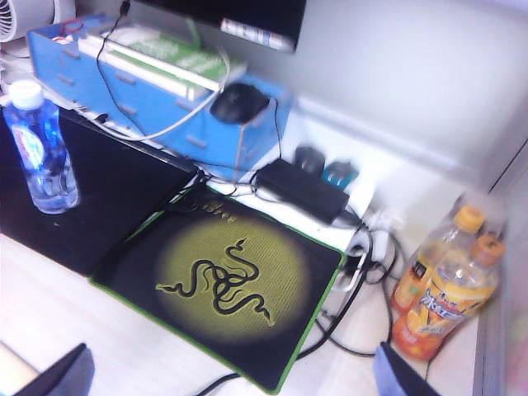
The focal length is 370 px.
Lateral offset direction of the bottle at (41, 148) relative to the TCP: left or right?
left
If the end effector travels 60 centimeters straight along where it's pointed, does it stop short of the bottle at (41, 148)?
no
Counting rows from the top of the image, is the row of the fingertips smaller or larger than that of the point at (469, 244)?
larger
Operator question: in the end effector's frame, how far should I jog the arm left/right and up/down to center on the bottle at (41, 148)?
left: 26.7 centimeters and down: 10.3 centimeters
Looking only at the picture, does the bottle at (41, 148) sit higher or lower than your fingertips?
higher
